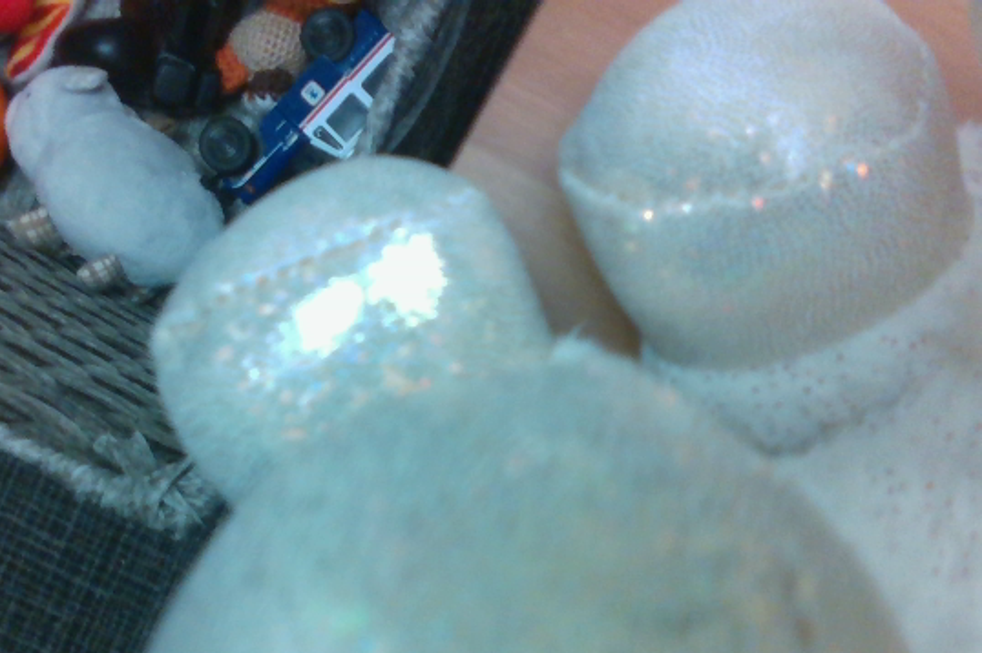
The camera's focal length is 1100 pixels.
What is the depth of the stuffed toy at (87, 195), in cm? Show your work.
True size ~ 8.5 cm
Opposite edges: (39, 245), (153, 129)
Size in the image = sqrt((153 - 39)**2 + (245 - 129)**2) = 163 px
Depth = focal length * true size / size in the image = 1100 * 8.5 / 163 = 57.4 cm
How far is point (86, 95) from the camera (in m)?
0.57
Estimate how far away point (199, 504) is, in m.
0.29
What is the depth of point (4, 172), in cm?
62.6
